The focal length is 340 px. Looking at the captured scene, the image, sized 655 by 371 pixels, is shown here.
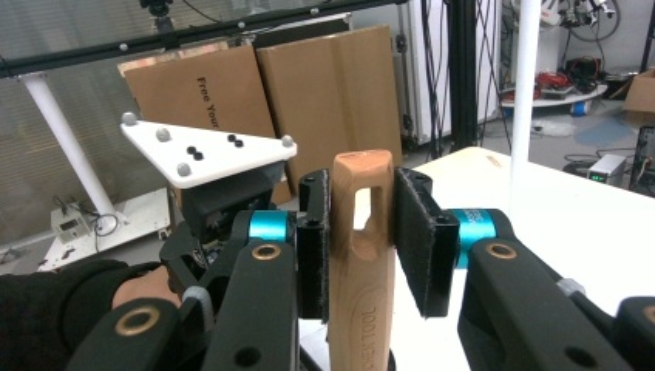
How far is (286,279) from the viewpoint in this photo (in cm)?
6.2

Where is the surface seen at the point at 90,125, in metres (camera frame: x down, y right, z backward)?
(-0.360, -1.446, -2.034)

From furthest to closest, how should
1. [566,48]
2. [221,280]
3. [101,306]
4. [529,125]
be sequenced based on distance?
1. [566,48]
2. [529,125]
3. [101,306]
4. [221,280]

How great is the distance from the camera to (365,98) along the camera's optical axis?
202.4 centimetres

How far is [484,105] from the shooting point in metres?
2.535

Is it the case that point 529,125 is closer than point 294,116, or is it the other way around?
point 529,125

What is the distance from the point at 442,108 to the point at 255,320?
67.12 inches

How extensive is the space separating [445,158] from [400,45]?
1.701 metres

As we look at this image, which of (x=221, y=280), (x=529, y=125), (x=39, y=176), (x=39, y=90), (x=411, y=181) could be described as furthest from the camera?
(x=39, y=176)

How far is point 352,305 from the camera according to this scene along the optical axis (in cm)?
11.7

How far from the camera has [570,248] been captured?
1.332 feet

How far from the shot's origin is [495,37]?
7.740 feet

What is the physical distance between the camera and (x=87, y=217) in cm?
213.4

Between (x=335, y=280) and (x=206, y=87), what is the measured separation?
182.9 centimetres

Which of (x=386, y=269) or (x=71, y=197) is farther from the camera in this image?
(x=71, y=197)

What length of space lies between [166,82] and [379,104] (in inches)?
47.31

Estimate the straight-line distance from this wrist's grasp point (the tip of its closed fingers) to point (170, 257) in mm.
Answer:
116

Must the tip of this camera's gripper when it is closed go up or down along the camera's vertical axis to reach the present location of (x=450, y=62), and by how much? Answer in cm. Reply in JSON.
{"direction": "up", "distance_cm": 54.1}

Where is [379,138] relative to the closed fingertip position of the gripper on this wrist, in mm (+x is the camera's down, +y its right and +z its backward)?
(-304, 323, -2038)

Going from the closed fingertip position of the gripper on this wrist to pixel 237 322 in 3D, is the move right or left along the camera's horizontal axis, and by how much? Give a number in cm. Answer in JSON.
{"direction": "left", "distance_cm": 2.3}

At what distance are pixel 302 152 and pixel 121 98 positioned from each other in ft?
3.911

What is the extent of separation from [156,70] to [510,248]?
189.4cm

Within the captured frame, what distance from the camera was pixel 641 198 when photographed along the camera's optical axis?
0.478 metres

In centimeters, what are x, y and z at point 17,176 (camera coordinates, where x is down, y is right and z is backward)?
(-4.7, -185.1, -199.4)

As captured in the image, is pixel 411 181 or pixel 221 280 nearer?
pixel 221 280

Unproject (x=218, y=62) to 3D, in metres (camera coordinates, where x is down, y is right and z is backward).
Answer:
(-0.634, -0.564, -1.737)

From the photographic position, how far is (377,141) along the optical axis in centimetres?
214.8
